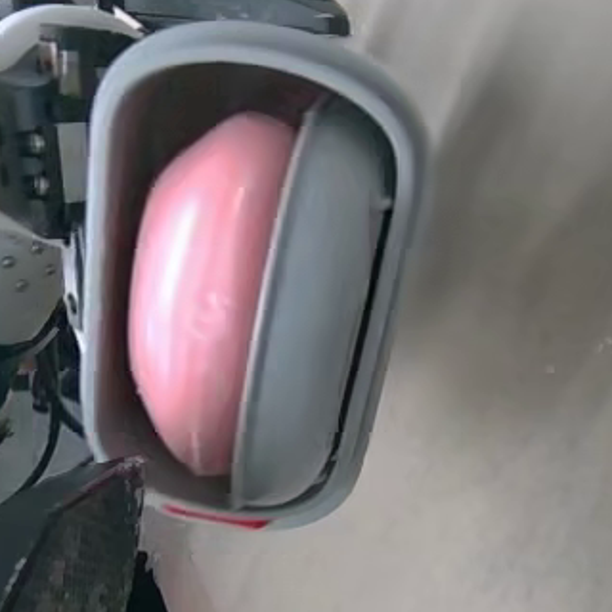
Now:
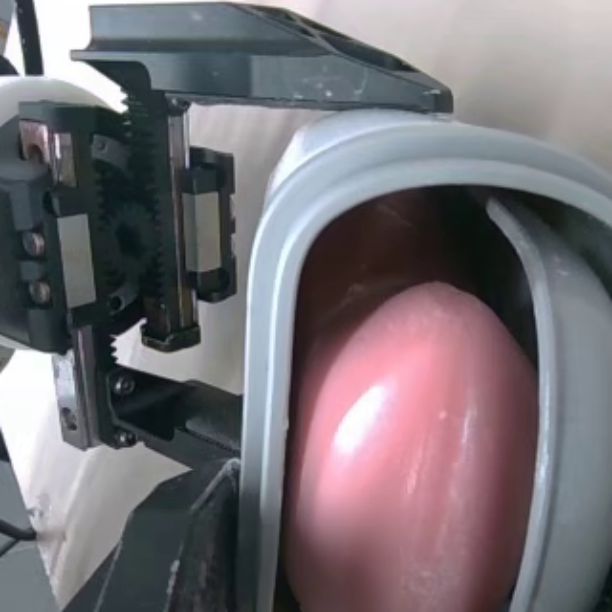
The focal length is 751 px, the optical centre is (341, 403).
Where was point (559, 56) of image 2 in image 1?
out of view
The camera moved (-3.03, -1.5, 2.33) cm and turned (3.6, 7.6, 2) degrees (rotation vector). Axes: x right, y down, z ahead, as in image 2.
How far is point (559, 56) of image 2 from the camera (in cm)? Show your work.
Match in image 1: out of view, so can't triangulate
Depth by eye ~ 16.2 cm
